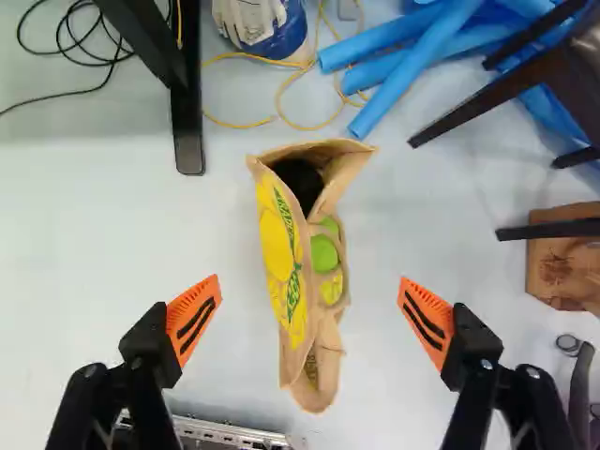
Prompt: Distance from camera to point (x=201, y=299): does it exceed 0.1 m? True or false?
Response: true

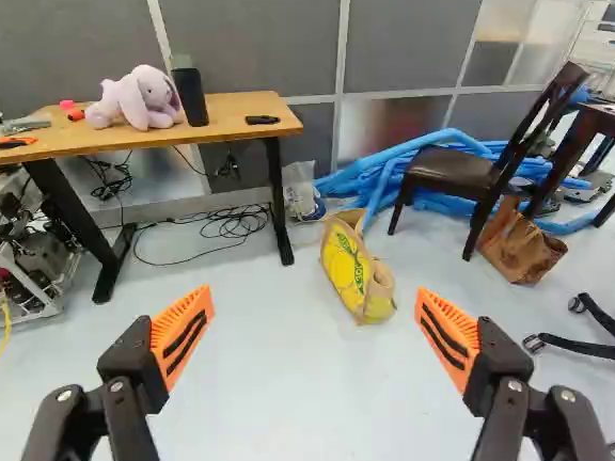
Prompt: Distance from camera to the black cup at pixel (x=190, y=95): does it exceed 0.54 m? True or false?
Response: true

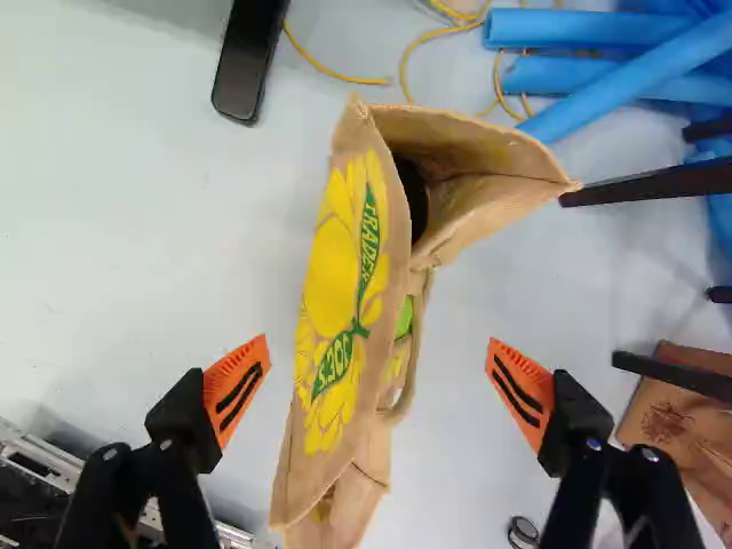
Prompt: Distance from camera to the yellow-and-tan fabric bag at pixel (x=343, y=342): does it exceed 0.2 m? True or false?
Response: true

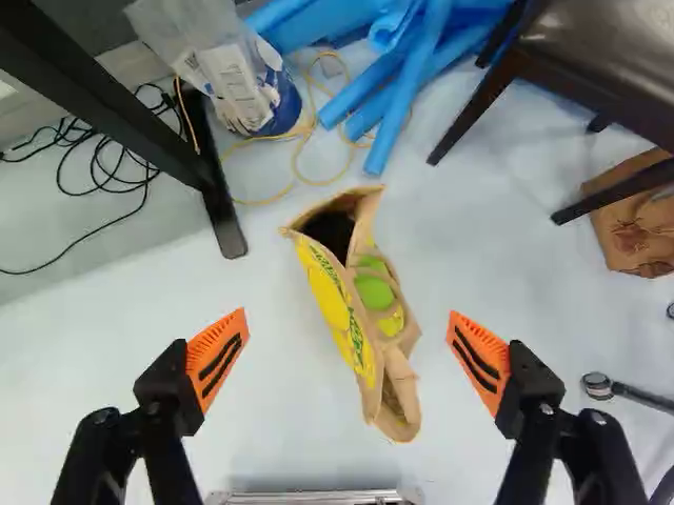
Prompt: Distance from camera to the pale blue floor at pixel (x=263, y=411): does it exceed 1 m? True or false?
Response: false

